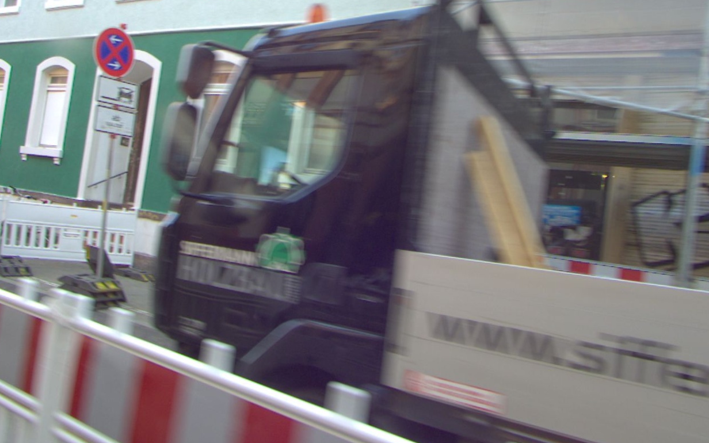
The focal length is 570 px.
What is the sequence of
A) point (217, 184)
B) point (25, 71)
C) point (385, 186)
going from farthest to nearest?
point (25, 71), point (217, 184), point (385, 186)

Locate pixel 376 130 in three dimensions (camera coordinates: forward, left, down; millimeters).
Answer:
(2672, -101, -414)

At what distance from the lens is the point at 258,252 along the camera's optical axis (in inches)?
112

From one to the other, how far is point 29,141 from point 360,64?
464 inches

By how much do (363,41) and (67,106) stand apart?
10.8 metres

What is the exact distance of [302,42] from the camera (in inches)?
114

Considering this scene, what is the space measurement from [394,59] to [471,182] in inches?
26.5

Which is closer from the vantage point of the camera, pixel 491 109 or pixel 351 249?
pixel 351 249

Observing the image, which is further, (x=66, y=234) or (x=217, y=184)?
(x=66, y=234)

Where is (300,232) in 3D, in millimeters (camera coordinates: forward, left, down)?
(2667, 257, 50)

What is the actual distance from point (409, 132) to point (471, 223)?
0.58m

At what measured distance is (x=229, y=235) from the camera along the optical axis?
9.51 feet

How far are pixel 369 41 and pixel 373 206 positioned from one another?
77 cm

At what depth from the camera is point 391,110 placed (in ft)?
8.36

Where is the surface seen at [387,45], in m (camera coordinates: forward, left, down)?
(2.71, -0.16, -0.81)

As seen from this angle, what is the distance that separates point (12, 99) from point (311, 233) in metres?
12.6

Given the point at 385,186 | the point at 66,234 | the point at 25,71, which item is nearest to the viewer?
the point at 385,186

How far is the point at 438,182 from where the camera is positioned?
2.41 meters

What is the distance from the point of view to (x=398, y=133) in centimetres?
252

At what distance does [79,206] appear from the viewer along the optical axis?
10997 millimetres

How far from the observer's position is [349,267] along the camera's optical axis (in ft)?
8.27

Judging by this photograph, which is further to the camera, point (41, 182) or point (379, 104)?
point (41, 182)

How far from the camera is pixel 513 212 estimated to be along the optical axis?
2.62 metres
